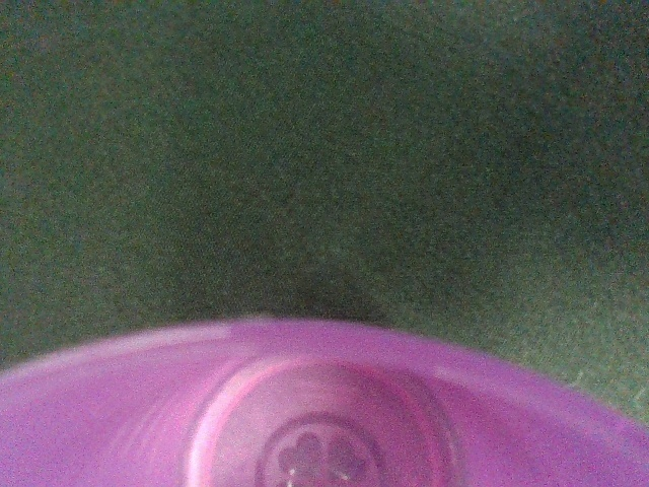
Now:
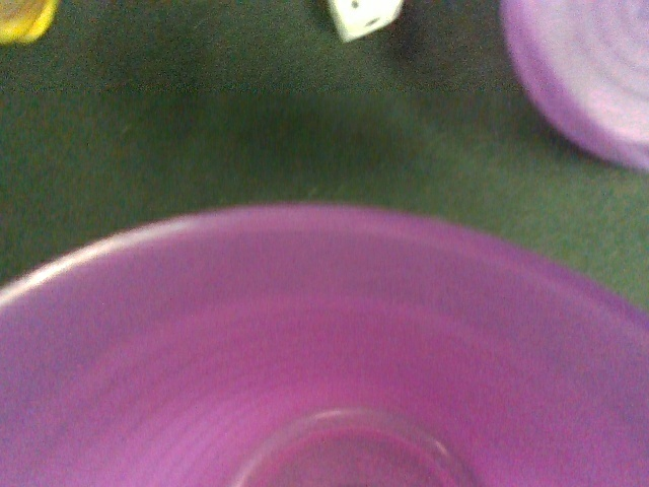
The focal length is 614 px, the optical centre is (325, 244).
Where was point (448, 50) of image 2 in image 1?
out of view
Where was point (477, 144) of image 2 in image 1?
out of view
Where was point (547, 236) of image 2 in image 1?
out of view
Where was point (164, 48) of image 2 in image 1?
out of view
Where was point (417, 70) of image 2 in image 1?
out of view
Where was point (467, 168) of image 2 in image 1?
out of view
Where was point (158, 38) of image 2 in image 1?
out of view
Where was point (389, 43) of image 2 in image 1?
out of view
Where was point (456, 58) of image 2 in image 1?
out of view
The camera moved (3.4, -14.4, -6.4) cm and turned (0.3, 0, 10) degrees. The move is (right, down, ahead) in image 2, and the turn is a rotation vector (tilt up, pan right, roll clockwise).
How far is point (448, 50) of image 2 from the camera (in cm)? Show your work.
Same point in image 1: out of view, so can't triangulate
Depth ~ 17.8 cm
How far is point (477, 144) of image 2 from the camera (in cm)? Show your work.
Same point in image 1: out of view, so can't triangulate
Depth ~ 17.8 cm
